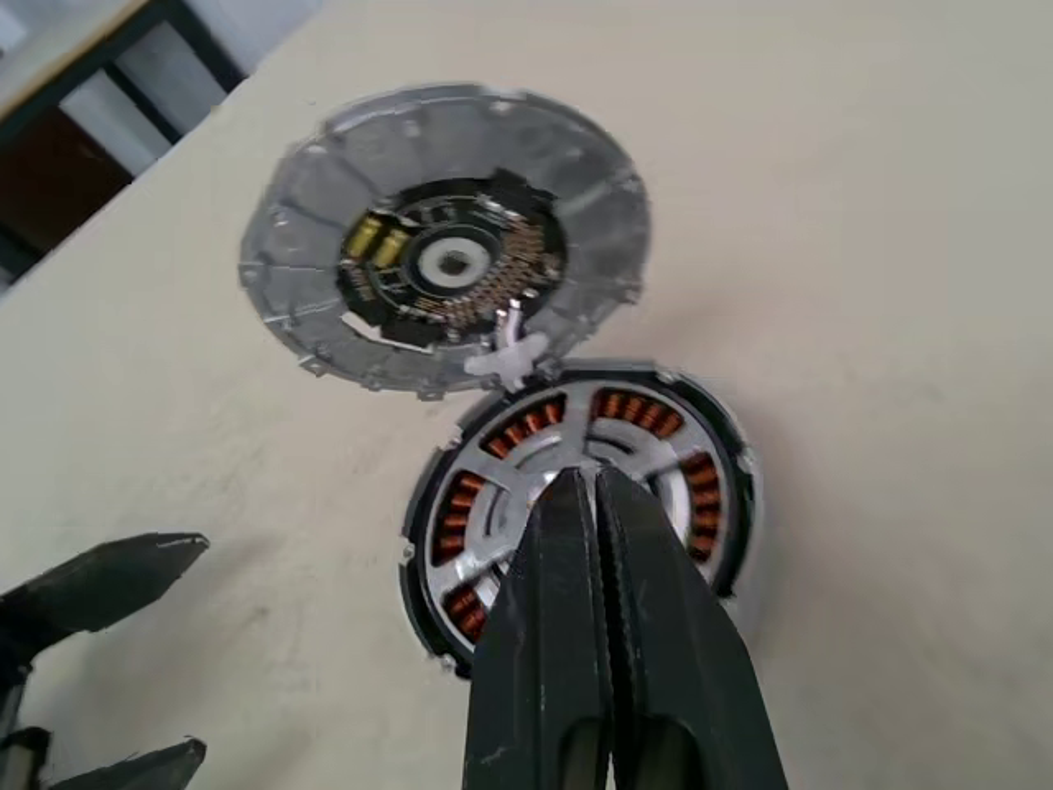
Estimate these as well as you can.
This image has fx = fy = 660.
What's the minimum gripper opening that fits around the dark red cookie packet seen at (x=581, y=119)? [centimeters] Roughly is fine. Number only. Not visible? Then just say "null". null
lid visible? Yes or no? yes
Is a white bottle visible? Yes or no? no
